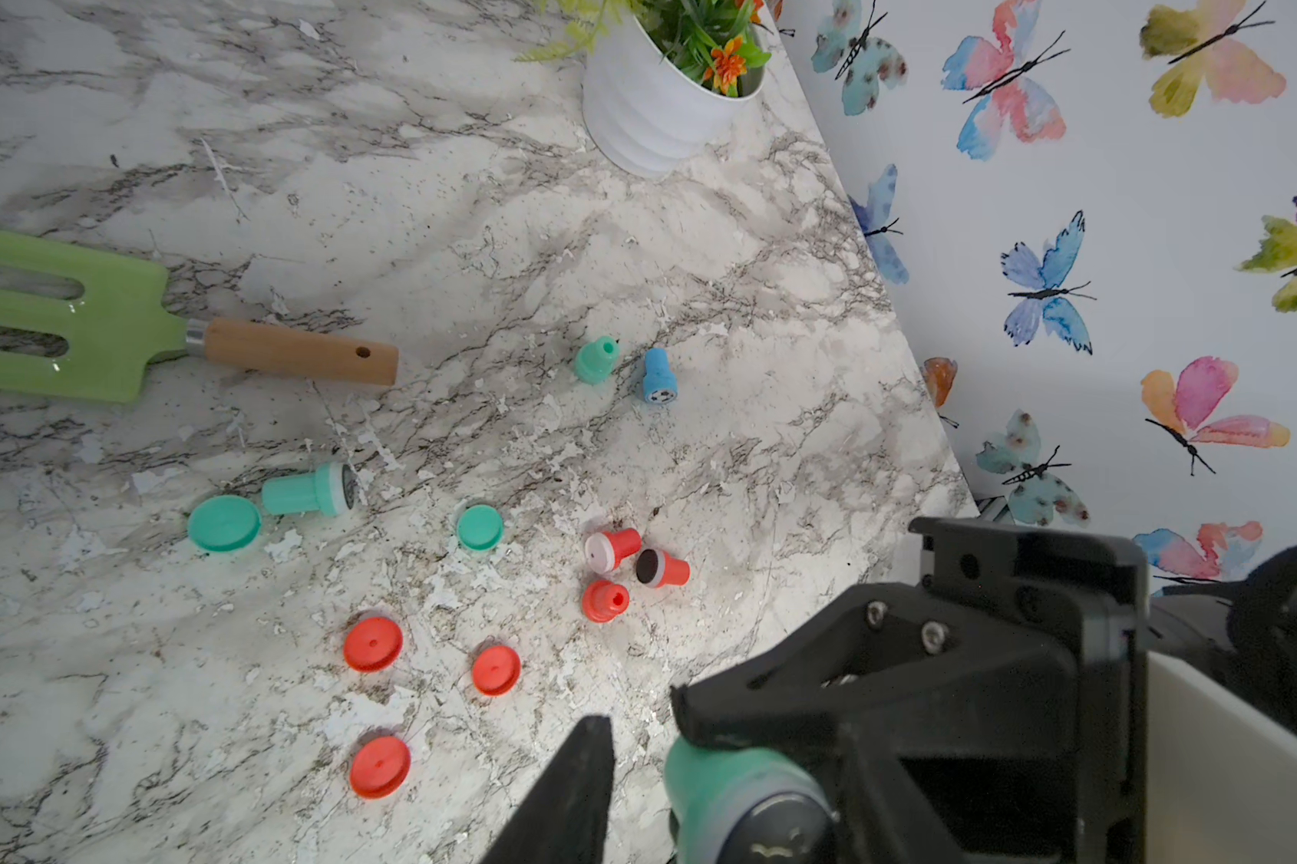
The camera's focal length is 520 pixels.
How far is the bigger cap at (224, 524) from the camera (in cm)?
23.7
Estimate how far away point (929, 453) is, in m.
0.633
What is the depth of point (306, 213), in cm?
30.8
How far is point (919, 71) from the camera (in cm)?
61.6
